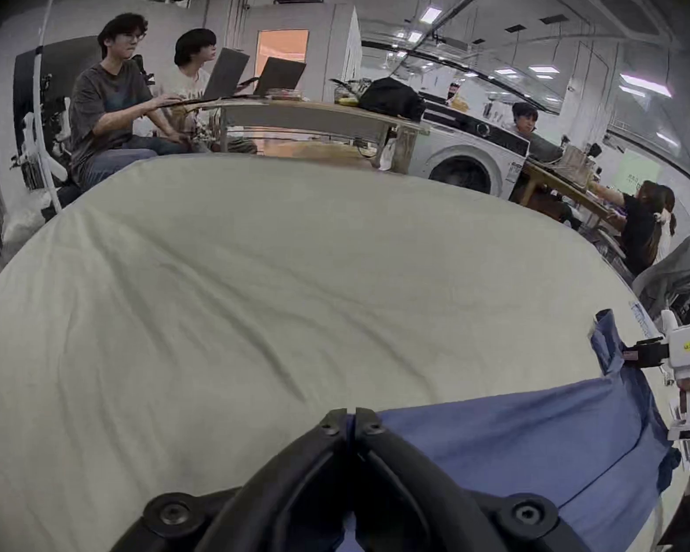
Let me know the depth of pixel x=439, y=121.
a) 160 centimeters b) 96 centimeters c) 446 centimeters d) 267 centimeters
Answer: b
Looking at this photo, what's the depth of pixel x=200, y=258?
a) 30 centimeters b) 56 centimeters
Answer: a
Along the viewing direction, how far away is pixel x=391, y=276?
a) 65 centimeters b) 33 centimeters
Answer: b
